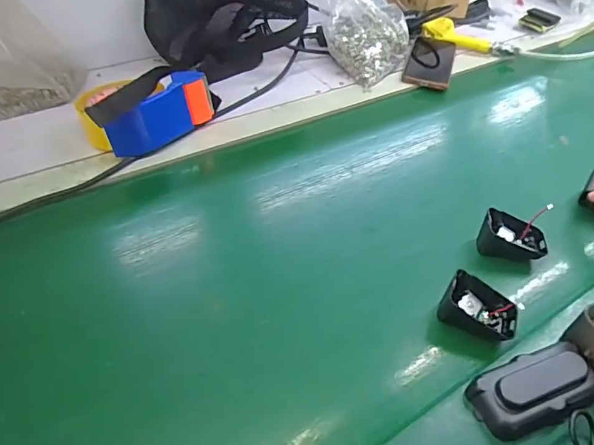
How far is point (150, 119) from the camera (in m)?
0.539
